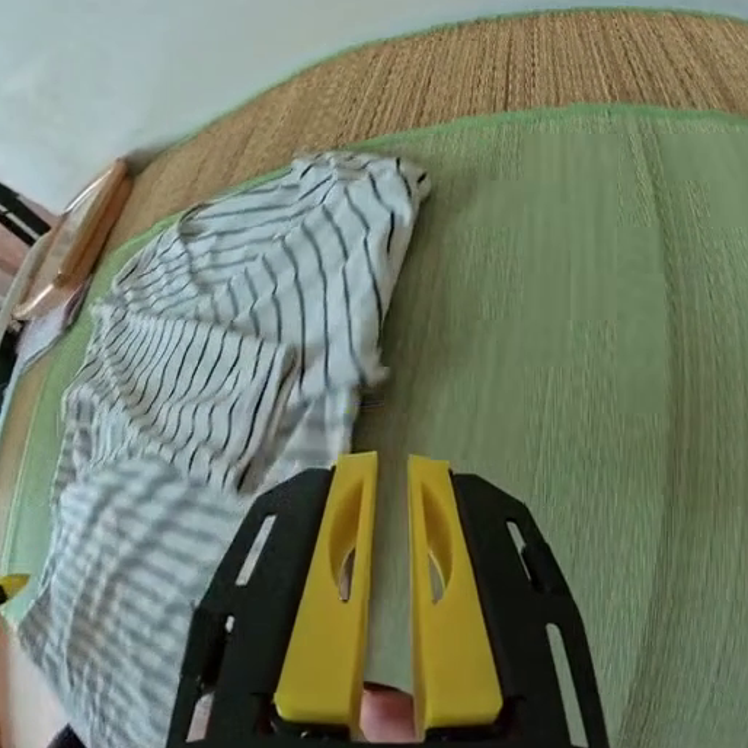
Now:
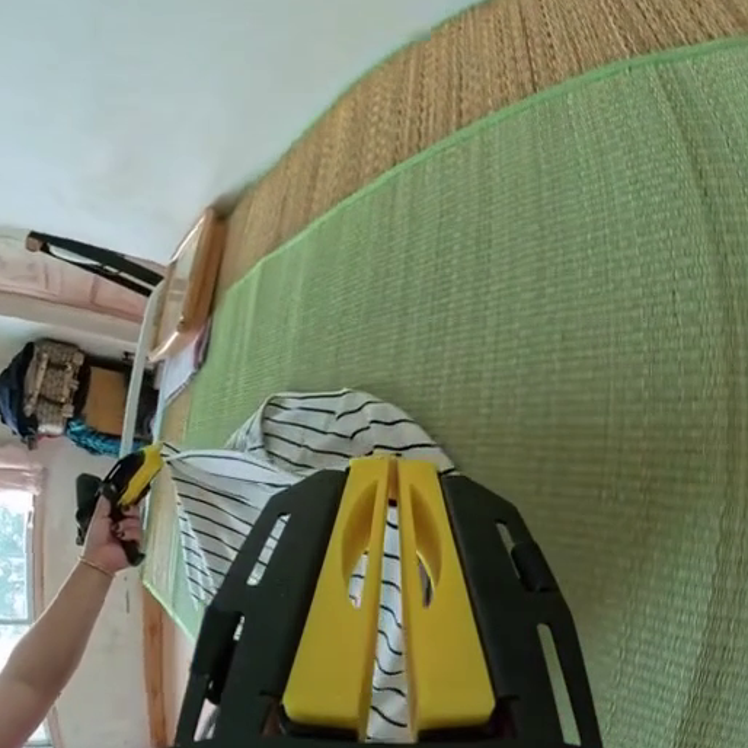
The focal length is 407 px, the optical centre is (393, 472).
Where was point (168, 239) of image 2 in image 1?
[67, 185]
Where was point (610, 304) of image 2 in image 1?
[556, 323]
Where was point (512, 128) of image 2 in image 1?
[477, 139]
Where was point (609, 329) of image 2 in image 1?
[552, 347]
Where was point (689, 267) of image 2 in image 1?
[641, 301]
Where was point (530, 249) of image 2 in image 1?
[475, 255]
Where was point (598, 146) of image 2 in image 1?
[564, 173]
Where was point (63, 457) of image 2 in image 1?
out of view
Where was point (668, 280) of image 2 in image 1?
[619, 310]
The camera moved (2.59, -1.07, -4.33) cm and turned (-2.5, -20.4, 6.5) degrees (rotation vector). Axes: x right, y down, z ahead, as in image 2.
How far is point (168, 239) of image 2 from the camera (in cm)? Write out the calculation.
In image 1: (67, 185)
Lens distortion: too large to triangulate
Depth ≈ 96.5 cm
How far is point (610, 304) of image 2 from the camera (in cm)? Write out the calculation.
In image 1: (556, 323)
Lens distortion: too large to triangulate
Depth ≈ 22.0 cm
